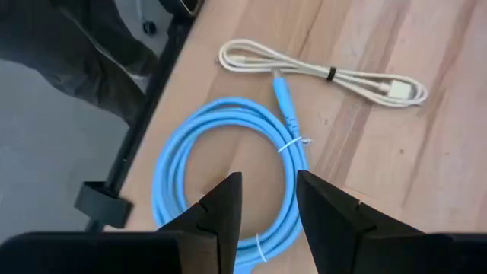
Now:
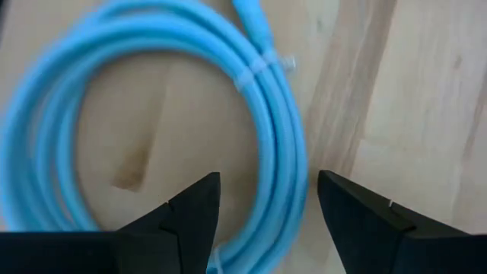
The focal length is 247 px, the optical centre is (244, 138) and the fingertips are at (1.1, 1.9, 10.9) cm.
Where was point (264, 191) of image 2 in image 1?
[285, 206]
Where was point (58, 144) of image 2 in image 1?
[180, 166]
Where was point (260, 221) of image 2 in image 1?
[280, 224]
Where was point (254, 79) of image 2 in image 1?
[287, 147]
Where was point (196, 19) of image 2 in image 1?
[259, 114]
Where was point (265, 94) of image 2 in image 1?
[291, 156]
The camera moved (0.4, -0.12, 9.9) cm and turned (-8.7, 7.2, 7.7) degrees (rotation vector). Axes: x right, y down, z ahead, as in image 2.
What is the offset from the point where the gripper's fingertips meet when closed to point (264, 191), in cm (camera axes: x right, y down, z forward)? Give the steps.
Same point in image 1: (285, 206)
Lens distortion: small
Without the rotation = (285, 206) rotated by (8.7, -7.2, -7.7) degrees = (259, 163)
Disparity in y = 163 - 191 = -28 px
Pixels from centre = 163 - 138 = 25 px
Depth = (focal length · move down - pixels from centre · move ahead) / disparity = (247 · (-0.12) - 25 · 9.9) / (-28) = (-29.64 - 247.5) / (-28) = -277.14 / (-28) = 9.9 cm
Right of the camera = (x - centre x) · depth / focal length = (264 - 244) · 9.9 / 247 = 0.8 cm
Down from the camera = (y - centre y) · depth / focal length = (191 - 138) · 9.9 / 247 = 2.1 cm
From the fingertips = (right, down, depth) - fingertips = (0.8, 2.1, 9.9) - (1.1, 1.9, 10.9) = (-0.3, 0.2, -1.0) cm
Between the fingers? yes
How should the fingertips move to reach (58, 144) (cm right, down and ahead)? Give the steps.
Same point in image 1: (180, 166)
Lens distortion: small
Without the rotation = (180, 166) rotated by (8.7, -7.2, -7.7) degrees = (148, 140)
Disparity in x = 148 - 58 = 90 px
Pixels from centre = 148 - 244 = -96 px
Depth = (focal length · move right - pixels from centre · move ahead) / disparity = (247 · 0.4 - (-96) · 9.9) / 90 = (98.8 - (-950.4)) / 90 = 1049.2 / 90 = 11.7 cm
Right of the camera ≈ -9.0 cm
Down from the camera ≈ 0.3 cm
From the fingertips = (right, down, depth) - fingertips = (-9.0, 0.3, 11.7) - (1.1, 1.9, 10.9) = (-10.1, -1.6, 0.8) cm
Between the fingers? no
